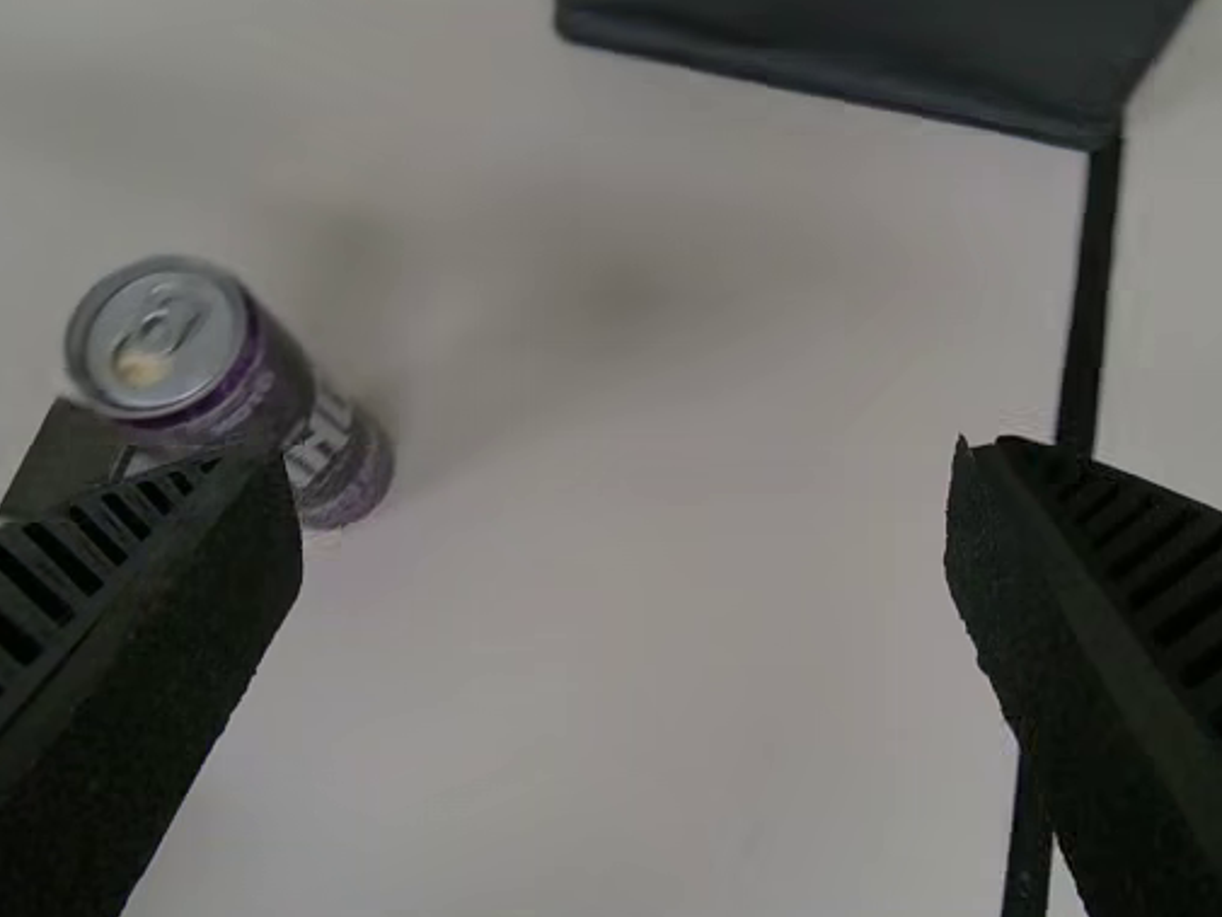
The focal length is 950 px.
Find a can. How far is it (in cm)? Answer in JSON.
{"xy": [175, 352], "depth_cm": 28.8}
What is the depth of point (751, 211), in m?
0.475
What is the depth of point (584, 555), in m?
0.417
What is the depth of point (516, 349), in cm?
45.0
